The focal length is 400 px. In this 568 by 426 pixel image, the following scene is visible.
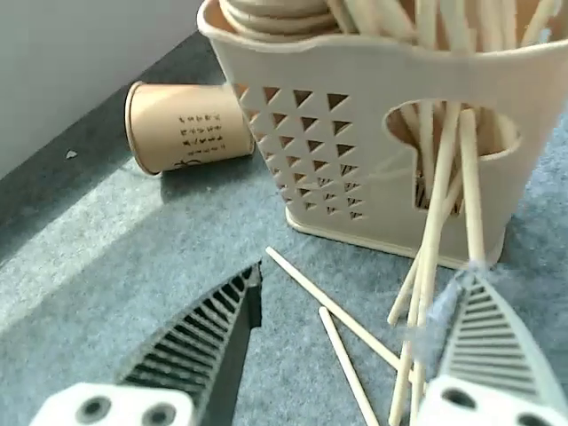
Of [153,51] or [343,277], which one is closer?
[343,277]

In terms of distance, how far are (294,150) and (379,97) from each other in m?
0.063

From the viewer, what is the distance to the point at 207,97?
0.993ft

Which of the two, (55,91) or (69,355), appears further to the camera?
(55,91)

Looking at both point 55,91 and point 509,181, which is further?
point 55,91

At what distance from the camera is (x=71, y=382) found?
269 mm

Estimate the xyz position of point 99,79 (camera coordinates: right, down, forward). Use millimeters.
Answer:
(-193, -139, 420)

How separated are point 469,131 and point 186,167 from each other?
24.9 cm

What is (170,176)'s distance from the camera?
350 millimetres

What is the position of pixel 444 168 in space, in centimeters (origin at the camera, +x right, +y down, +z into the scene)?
(6.6, -1.9, 16.7)

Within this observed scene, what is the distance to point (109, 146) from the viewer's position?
39.2 cm

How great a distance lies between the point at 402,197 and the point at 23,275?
30.9 cm

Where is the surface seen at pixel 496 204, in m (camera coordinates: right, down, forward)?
(0.103, -0.004, 0.195)

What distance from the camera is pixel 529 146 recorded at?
16.0cm

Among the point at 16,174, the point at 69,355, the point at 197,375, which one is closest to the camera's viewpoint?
the point at 197,375

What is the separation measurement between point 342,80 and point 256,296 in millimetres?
93

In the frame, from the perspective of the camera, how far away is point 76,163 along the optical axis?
1.281ft

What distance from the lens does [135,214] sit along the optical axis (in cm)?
33.7

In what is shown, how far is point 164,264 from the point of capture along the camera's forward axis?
302mm

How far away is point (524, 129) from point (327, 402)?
169 mm

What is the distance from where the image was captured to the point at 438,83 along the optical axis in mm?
146

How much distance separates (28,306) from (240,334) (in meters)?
0.280

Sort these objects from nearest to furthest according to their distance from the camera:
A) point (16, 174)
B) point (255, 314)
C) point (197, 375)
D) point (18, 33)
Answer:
point (197, 375) < point (255, 314) < point (18, 33) < point (16, 174)
